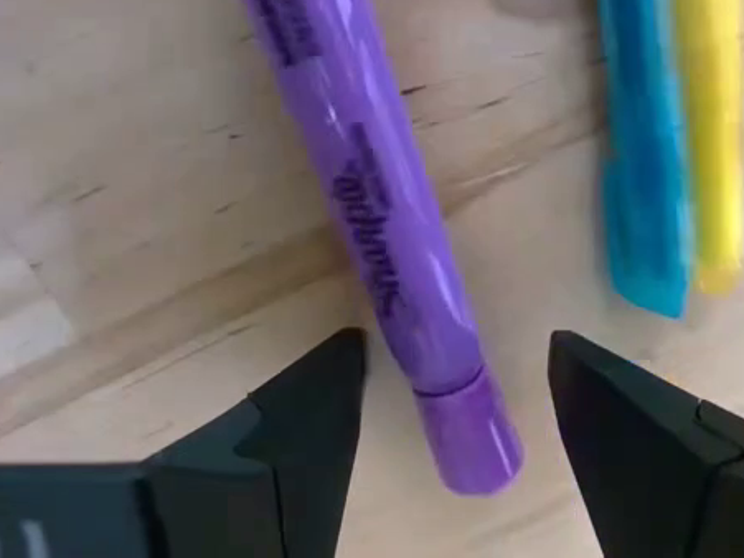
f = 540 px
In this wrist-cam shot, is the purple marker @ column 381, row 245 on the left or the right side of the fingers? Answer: left
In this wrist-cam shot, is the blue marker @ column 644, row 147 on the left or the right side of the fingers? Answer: right
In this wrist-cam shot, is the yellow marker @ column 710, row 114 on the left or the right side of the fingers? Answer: right
